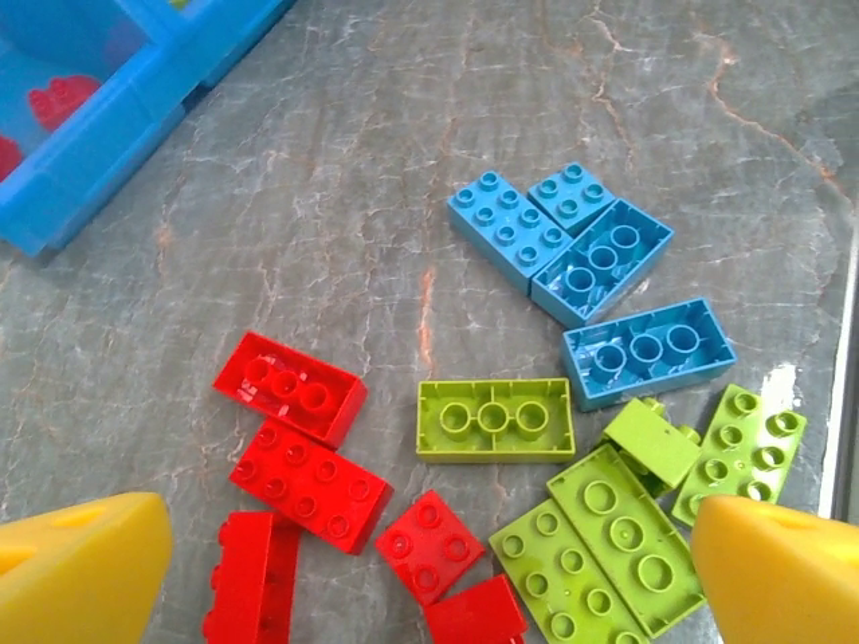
Question: Compute the real length of the red lego at x=314, y=396. Give it in centimetres.
Answer: 6.6

Question: Set the gripper width for the red lego at x=314, y=396: how wide is it? Give it in centimetres.
Answer: 3.1

